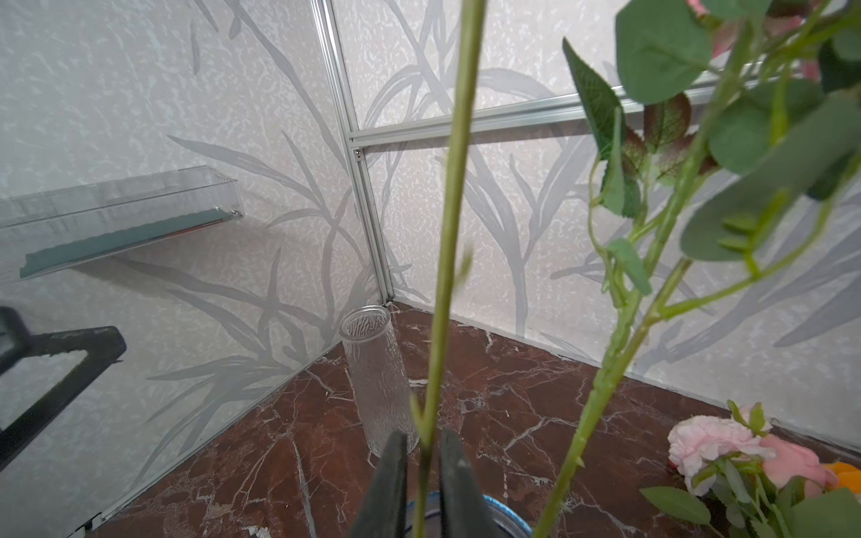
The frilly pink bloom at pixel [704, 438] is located 359 mm from the end effector's fingertips.
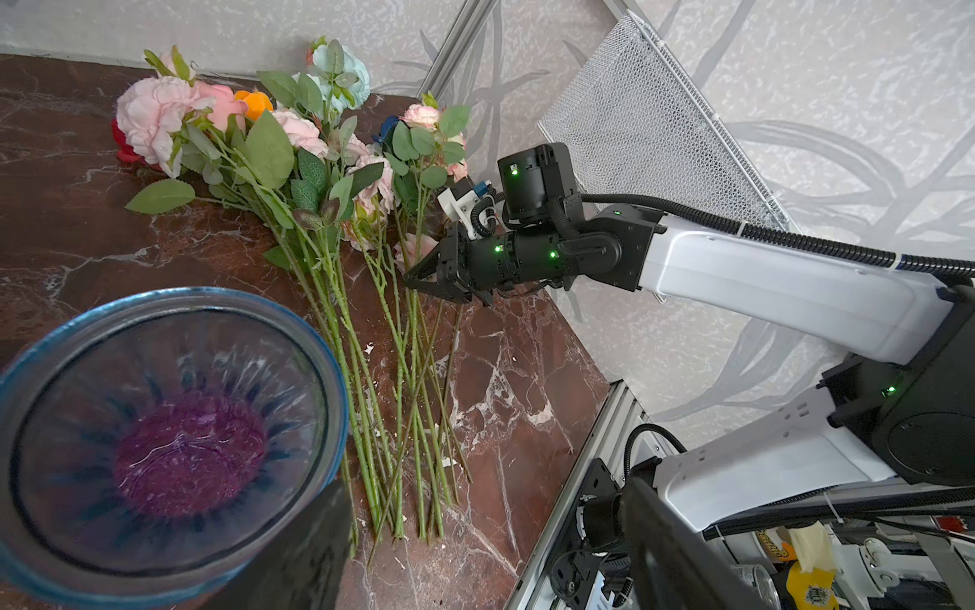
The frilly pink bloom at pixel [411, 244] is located 417 mm from the end effector's fingertips.
